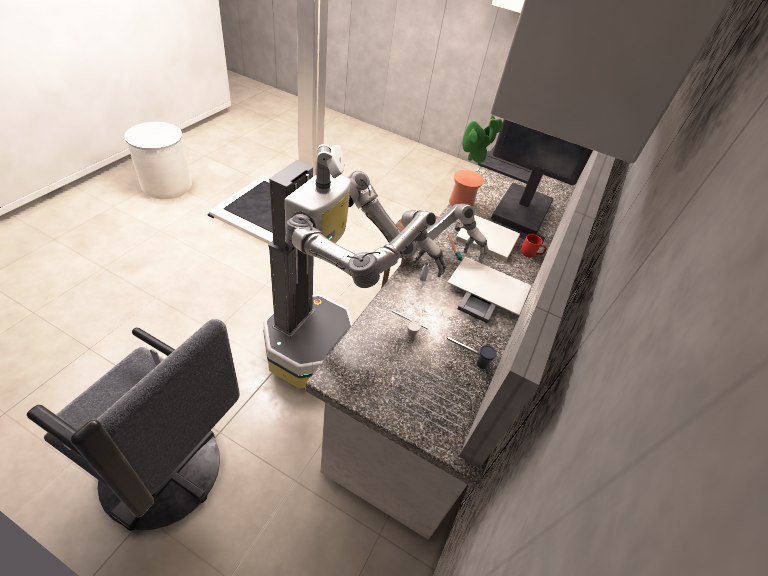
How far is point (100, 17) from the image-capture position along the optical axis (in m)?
3.290

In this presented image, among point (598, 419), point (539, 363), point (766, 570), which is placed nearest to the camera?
point (766, 570)

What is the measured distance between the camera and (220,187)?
393.4 centimetres

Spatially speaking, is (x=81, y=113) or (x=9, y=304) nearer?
(x=9, y=304)

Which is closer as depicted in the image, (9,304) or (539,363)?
(539,363)

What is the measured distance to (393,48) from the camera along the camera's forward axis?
174.79 inches

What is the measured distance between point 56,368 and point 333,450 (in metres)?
1.743

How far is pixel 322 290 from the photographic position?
325.1 centimetres

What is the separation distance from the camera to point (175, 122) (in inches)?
168.75

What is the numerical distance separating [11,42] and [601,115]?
3.606 m

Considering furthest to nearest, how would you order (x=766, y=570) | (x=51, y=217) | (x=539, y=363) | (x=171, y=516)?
(x=51, y=217) > (x=171, y=516) > (x=539, y=363) > (x=766, y=570)

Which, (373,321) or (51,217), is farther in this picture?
(51,217)

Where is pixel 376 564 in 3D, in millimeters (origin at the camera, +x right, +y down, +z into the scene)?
(-35, 1299, 2104)

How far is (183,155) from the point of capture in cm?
363.2

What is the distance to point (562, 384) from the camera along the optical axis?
1304 mm

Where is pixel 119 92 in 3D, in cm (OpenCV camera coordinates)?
(-216.5, -160.0, 366.4)

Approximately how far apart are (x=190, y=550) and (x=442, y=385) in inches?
55.53

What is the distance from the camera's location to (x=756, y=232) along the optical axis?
585mm

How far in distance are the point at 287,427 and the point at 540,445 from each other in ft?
5.427

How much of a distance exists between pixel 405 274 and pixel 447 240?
1.227ft

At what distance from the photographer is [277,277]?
232.0cm

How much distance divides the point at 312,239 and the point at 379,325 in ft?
1.579

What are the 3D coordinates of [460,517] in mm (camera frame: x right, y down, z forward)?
(362, 1086, 2118)
